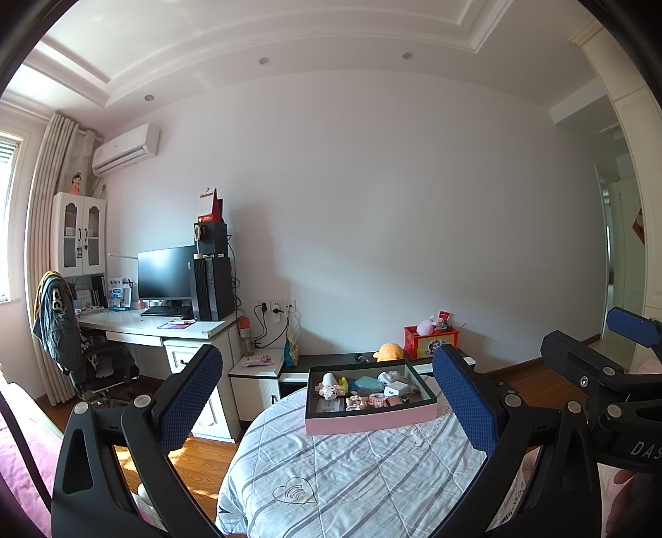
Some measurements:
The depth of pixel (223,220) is 1.6 m.
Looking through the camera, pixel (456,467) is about 0.3 m away.
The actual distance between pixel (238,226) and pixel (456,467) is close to 1.7 m.
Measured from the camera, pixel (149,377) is 1.7 m away.
